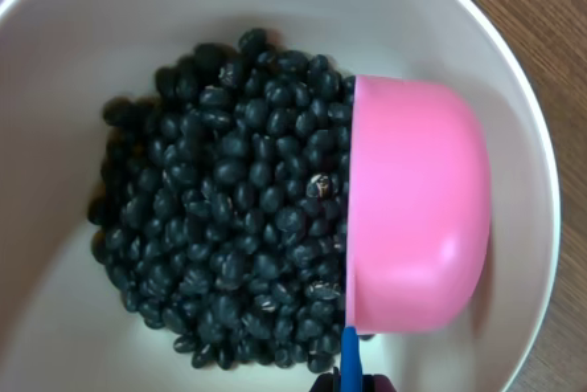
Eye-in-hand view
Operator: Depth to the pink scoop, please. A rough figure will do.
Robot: 11 centimetres
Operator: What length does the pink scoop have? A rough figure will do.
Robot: 7 centimetres
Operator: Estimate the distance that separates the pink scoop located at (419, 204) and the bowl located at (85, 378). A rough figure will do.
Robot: 12 centimetres
